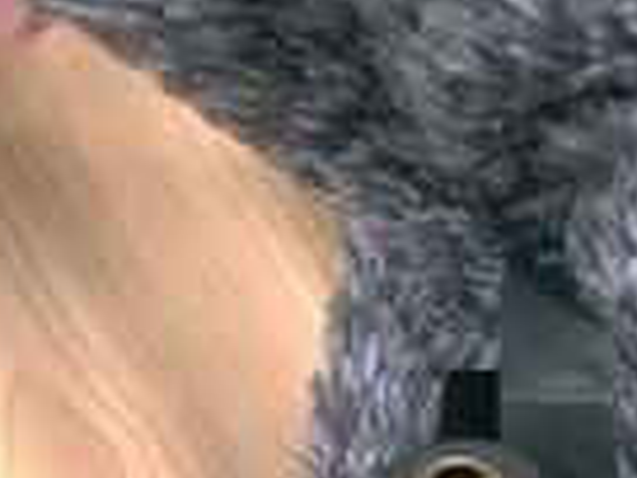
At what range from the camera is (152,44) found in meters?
0.09

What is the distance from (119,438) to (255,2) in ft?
0.40

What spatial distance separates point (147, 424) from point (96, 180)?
59mm

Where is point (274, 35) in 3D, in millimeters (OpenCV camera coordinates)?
(-3, -18, 94)

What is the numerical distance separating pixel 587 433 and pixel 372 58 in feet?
0.13

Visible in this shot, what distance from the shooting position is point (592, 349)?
8.1cm

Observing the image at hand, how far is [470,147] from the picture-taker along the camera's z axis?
92mm

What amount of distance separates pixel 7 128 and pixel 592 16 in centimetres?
18.2

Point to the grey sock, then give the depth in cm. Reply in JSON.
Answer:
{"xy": [573, 49], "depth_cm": 8.3}

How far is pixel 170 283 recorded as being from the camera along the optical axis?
0.698ft

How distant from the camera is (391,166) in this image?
0.323ft

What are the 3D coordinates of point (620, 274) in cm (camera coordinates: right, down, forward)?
(2.5, 0.3, 8.3)

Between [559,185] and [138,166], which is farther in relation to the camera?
[138,166]

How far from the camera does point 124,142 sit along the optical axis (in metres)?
0.23

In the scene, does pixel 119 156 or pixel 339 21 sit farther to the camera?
pixel 119 156

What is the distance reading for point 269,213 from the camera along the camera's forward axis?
0.717ft

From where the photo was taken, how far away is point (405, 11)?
0.288 ft

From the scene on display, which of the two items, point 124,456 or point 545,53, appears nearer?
point 545,53
